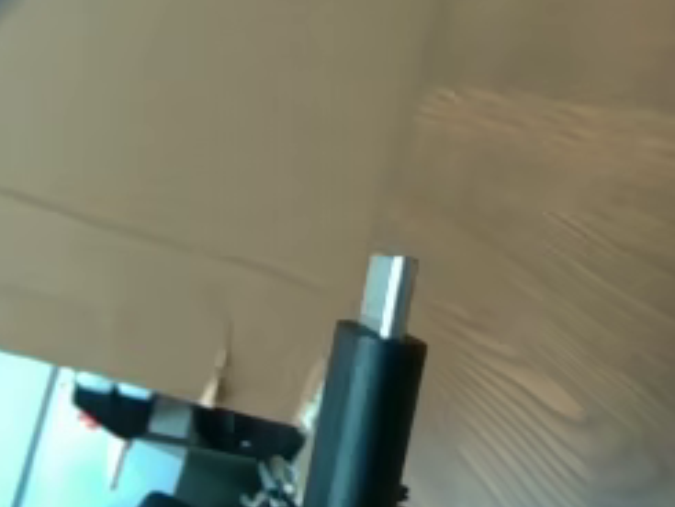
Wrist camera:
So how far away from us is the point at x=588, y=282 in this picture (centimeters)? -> The point at x=588, y=282 sits about 49.8 cm away.
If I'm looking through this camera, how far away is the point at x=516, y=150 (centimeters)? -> 62.8 cm.
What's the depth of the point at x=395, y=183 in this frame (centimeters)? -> 86.4 cm.
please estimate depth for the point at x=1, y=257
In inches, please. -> That's 31.5 in.
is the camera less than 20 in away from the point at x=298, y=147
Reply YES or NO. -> NO.
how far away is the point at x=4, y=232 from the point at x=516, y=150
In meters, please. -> Close to 0.458 m.
